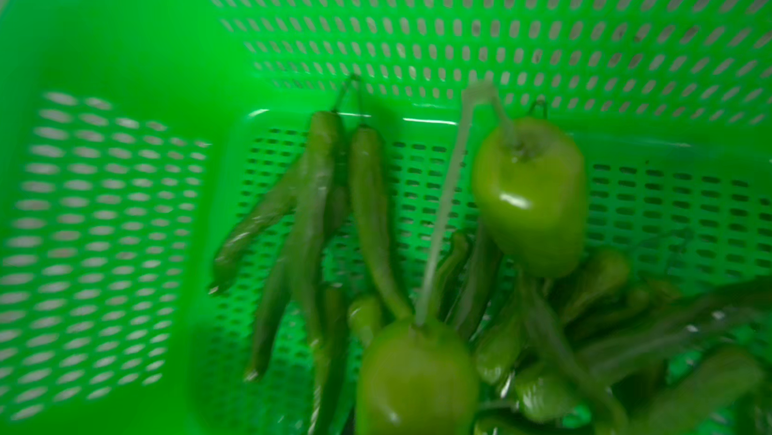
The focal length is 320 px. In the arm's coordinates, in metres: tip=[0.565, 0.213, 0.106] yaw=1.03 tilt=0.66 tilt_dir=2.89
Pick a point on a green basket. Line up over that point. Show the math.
Green basket: pixel (162, 60)
Going straight down, the gripper lands at: (404, 406)
Error right in the picture ≈ -0.120 m
Error up in the picture ≈ 0.131 m
Picture right, in the arm's axes = (cos(yaw), sin(yaw)) = (cos(1.03), sin(1.03)) = (0.515, 0.857)
Picture up, in the arm's axes = (-sin(yaw), cos(yaw)) = (-0.857, 0.515)
Move = error right * picture right + error up * picture up = -0.120 * (0.515, 0.857) + 0.131 * (-0.857, 0.515) = (-0.174, -0.035) m
Goal = tip + move = (0.565, 0.213) + (-0.174, -0.035) = (0.391, 0.178) m
Distance to move = sqrt((-0.174)^2 + (-0.035)^2) = 0.177 m
Lined up before the move (within 0.02 m)? 0.177 >= 0.02, so no
